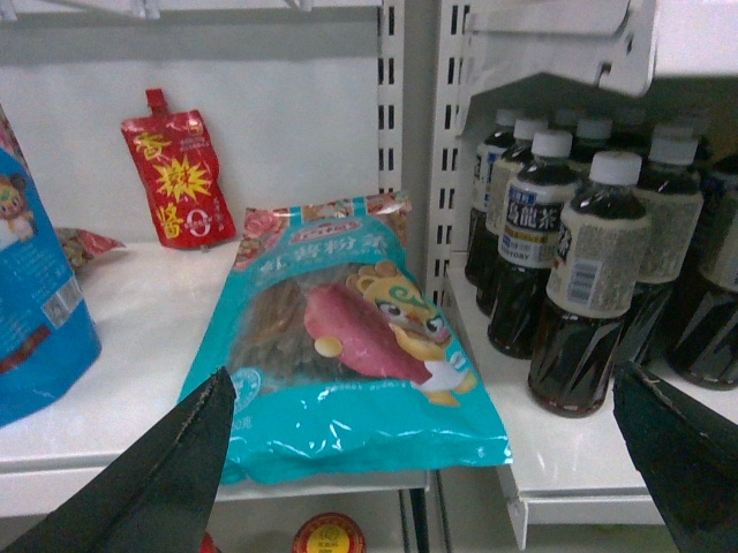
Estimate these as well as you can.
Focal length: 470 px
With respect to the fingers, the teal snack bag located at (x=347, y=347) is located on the left.
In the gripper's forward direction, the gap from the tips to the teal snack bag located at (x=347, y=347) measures 17.8 cm.
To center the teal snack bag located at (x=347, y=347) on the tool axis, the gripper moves 2.9 cm left and 12.7 cm down.
